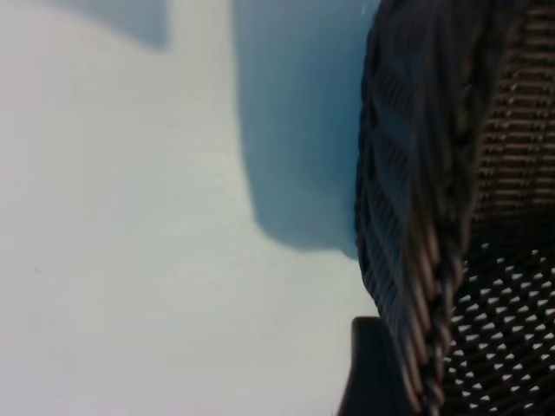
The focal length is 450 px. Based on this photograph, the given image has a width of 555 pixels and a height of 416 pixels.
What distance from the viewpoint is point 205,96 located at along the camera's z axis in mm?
108

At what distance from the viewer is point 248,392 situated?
0.162 meters

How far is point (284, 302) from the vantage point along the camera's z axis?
14.7 cm

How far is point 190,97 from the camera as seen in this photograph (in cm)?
10.7

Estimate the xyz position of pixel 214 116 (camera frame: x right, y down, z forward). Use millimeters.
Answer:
(-17, -20, 111)

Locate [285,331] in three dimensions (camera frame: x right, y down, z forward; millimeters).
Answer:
(1, 46, 154)

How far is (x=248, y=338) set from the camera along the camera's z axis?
0.491 feet

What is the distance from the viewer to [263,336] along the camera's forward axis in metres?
0.152

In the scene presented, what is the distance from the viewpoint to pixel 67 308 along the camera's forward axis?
0.123 metres

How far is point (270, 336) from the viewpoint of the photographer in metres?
0.153

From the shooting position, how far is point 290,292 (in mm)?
146
